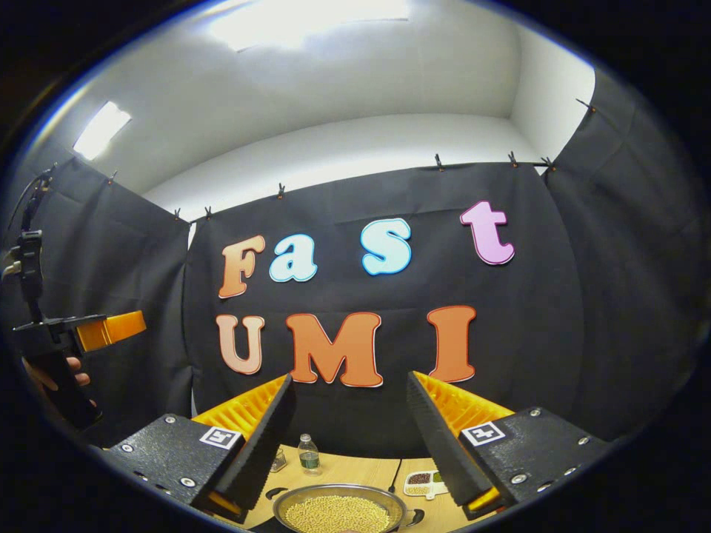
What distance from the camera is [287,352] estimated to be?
0.848 m

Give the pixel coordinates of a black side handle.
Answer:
[418,516]

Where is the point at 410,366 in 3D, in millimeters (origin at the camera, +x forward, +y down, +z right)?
(724, 383, 191)

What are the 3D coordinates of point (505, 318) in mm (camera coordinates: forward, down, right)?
(714, 210, 546)

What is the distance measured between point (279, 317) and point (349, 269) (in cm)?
36.3

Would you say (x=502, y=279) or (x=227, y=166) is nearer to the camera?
(x=502, y=279)

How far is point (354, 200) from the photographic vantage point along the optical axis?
101.4 cm

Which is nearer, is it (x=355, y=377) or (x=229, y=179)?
(x=355, y=377)

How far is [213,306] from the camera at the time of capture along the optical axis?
102.3 cm

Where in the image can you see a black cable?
[397,474]

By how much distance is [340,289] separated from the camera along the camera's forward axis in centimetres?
88.4

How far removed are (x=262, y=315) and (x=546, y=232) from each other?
1.306 meters

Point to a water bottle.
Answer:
[309,455]

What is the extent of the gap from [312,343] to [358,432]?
1.426 ft

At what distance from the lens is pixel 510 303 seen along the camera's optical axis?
72.8cm

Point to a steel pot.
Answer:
[335,511]

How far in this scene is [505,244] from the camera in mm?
797

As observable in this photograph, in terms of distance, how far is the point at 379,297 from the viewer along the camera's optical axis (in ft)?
2.750

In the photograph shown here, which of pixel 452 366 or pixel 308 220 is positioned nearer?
pixel 452 366

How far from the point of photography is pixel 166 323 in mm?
1012

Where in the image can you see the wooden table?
(361, 470)

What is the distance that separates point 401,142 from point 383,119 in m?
0.416
